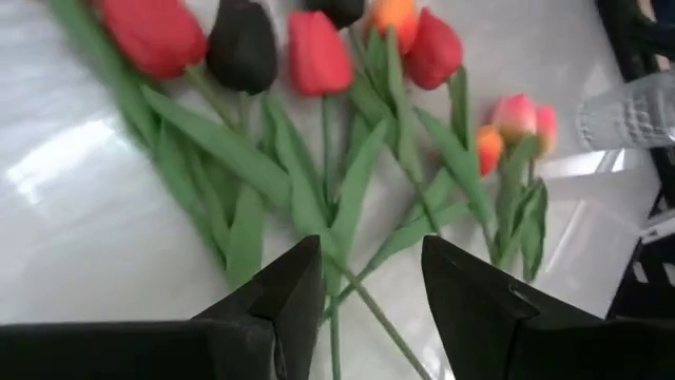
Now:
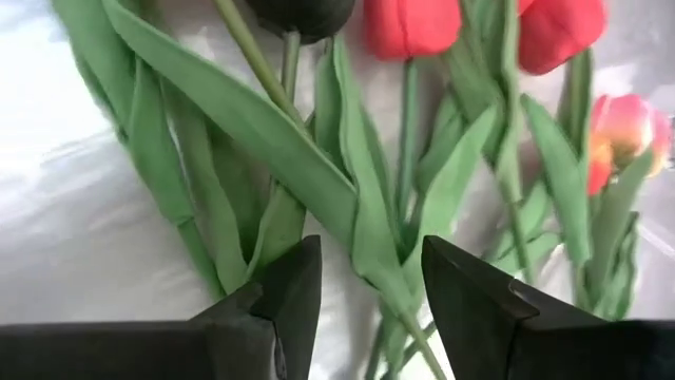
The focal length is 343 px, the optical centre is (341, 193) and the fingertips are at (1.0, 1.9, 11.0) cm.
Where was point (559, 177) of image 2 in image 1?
[453, 162]
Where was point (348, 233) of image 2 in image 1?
[288, 205]
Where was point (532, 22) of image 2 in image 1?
[414, 57]
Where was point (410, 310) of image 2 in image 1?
[339, 257]
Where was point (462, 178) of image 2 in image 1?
[368, 170]
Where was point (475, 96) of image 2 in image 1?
[373, 112]
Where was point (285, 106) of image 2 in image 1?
[242, 134]
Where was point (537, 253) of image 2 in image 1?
[447, 219]
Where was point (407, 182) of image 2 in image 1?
[331, 174]
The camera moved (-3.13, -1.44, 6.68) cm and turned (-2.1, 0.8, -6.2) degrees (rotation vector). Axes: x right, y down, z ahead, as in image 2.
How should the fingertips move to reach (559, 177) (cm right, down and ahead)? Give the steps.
In image 1: (453, 162)
Lens distortion: small
Without the rotation = (453, 162) rotated by (2.1, -0.8, 6.2) degrees = (451, 162)
Parallax in x = 451 - 559 = -108 px
Pixels from centre = 451 - 341 = 110 px
Depth = (focal length × move right - pixels from centre × move ahead) / parallax = (343 × (-3.13) - 110 × 6.68) / (-108) = (-1073.59 - 734.8) / (-108) = -1808.39 / (-108) = 16.7 cm
Right of the camera ≈ 10.8 cm
Down from the camera ≈ -0.8 cm
From the fingertips = (right, down, depth) - fingertips = (10.8, -0.8, 16.7) - (1.0, 1.9, 11.0) = (9.8, -2.7, 5.7) cm
Is that point where the fingertips would close? no
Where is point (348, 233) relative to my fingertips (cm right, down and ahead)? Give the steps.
In image 1: (288, 205)
Lens distortion: small
Without the rotation = (288, 205) rotated by (2.1, -0.8, 6.2) degrees = (283, 186)
Parallax in x = 283 - 348 = -65 px
Pixels from centre = 283 - 341 = -58 px
Depth = (focal length × move right - pixels from centre × move ahead) / parallax = (343 × (-3.13) - (-58) × 6.68) / (-65) = (-1073.59 - (-387.44)) / (-65) = -686.15 / (-65) = 10.6 cm
Right of the camera = (x - centre x) × depth / focal length = (348 - 341) × 10.6 / 343 = 0.2 cm
Down from the camera = (y - centre y) × depth / focal length = (233 - 193) × 10.6 / 343 = 1.2 cm
From the fingertips = (right, down, depth) - fingertips = (0.2, 1.2, 10.6) - (1.0, 1.9, 11.0) = (-0.8, -0.7, -0.4) cm
Is that point where the fingertips would close? yes
